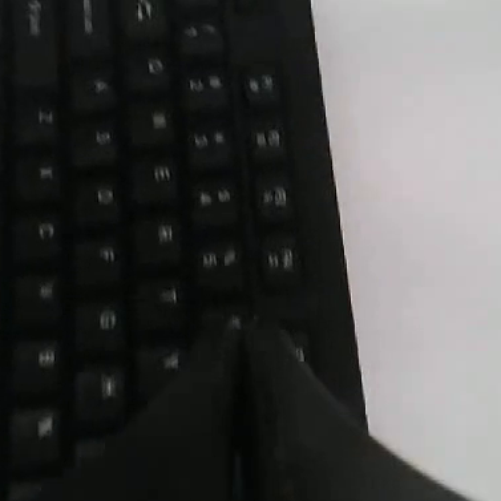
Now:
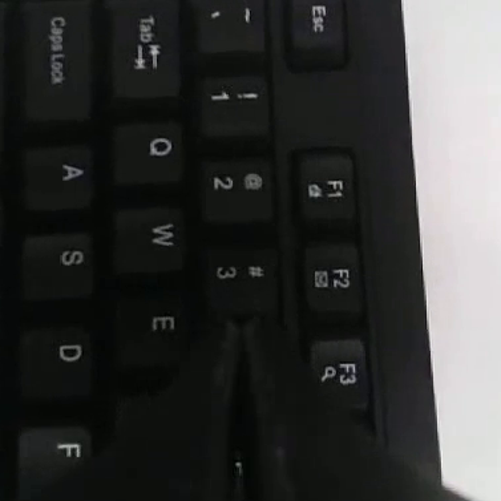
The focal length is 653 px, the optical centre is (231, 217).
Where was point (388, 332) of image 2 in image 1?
[306, 166]
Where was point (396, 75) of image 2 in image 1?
[304, 11]
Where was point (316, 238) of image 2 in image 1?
[257, 112]
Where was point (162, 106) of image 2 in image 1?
[155, 41]
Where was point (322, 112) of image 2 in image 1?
[257, 36]
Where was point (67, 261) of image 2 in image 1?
[100, 136]
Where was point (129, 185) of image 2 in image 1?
[137, 88]
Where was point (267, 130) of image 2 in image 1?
[222, 49]
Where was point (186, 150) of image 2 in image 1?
[172, 66]
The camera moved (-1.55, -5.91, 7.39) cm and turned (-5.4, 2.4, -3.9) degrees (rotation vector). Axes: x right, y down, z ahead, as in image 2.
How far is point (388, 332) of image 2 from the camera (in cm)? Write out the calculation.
In image 1: (306, 166)
Lens distortion: small
Without the rotation = (306, 166) rotated by (5.4, -2.4, 3.9) degrees = (285, 108)
Parallax in y = 108 - 332 = -224 px
Pixels from centre = 108 - 217 = -109 px
Depth = (focal length · move down - pixels from centre · move ahead) / parallax = (653 · (-5.91) - (-109) · 7.39) / (-224) = (-3859.23 - (-805.51)) / (-224) = -3053.72 / (-224) = 13.6 cm
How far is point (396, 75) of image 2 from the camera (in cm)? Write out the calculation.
In image 1: (304, 11)
Lens distortion: small
Without the rotation = (304, 11) rotated by (5.4, -2.4, 3.9) degrees = (295, -53)
Parallax in y = -53 - 75 = -128 px
Pixels from centre = -53 - 217 = -270 px
Depth = (focal length · move down - pixels from centre · move ahead) / parallax = (653 · (-5.91) - (-270) · 7.39) / (-128) = (-3859.23 - (-1995.3)) / (-128) = -1863.93 / (-128) = 14.6 cm
